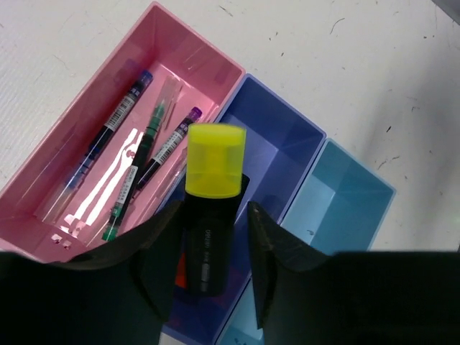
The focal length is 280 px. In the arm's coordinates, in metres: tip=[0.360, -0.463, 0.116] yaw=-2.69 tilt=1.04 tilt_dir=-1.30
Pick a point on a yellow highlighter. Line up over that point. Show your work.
Yellow highlighter: pixel (216, 182)
Where the gripper would land: (214, 206)
Gap right in the image ≈ -0.005 m
Gap up in the image ≈ 0.010 m
Image right, in the arm's axes = (cos(yaw), sin(yaw)) = (cos(-2.69), sin(-2.69)) = (-0.900, -0.436)
Image up, in the arm's axes = (-sin(yaw), cos(yaw)) = (0.436, -0.900)
Move = gap right × image right + gap up × image up = -0.005 × (-0.900, -0.436) + 0.010 × (0.436, -0.900) = (0.009, -0.007) m
Goal = tip + move = (0.360, -0.463) + (0.009, -0.007) = (0.369, -0.470) m
Length of the move = √(0.009² + (-0.007)²) = 0.011 m
Lined up to begin with (within 0.02 m)? 0.011 < 0.02, so yes
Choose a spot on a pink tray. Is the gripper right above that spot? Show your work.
Pink tray: pixel (160, 44)
Where the gripper would land: (214, 206)
Gap right in the image ≈ -0.027 m
Gap up in the image ≈ 0.124 m
Image right, in the arm's axes = (cos(yaw), sin(yaw)) = (cos(-2.69), sin(-2.69)) = (-0.900, -0.436)
Image up, in the arm's axes = (-sin(yaw), cos(yaw)) = (0.436, -0.900)
Move = gap right × image right + gap up × image up = -0.027 × (-0.900, -0.436) + 0.124 × (0.436, -0.900) = (0.078, -0.100) m
Goal = tip + move = (0.360, -0.463) + (0.078, -0.100) = (0.438, -0.563) m
Length of the move = √(0.078² + (-0.100)²) = 0.127 m
Lined up (within 0.02 m)? 0.127 ≥ 0.02, so no
